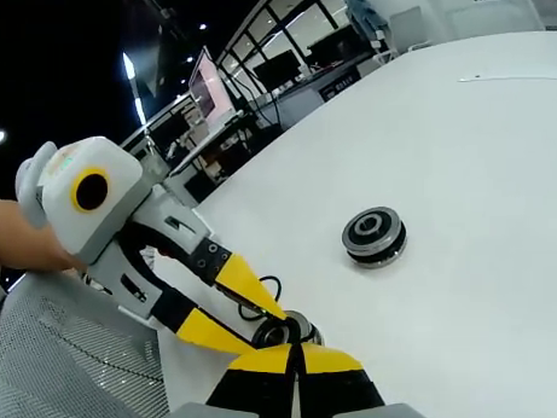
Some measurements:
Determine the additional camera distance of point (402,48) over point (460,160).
1621 mm.
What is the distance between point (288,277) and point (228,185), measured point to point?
414 mm.
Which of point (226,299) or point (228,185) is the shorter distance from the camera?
Point (226,299).
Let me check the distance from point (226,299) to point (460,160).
247 mm.
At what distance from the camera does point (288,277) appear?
200 mm.
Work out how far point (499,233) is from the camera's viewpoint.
108 mm.
